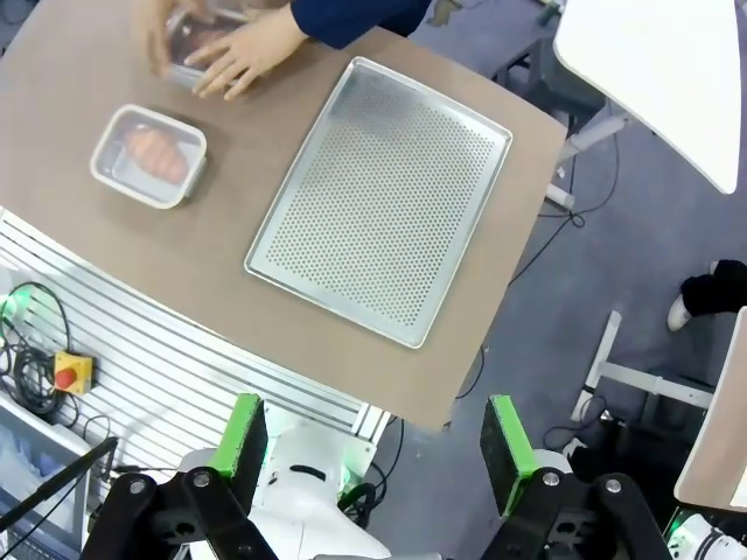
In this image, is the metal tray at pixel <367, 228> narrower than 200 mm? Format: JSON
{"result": false}

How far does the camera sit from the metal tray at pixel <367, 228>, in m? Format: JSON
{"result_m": 0.660}

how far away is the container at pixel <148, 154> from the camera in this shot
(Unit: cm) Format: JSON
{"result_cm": 58.6}

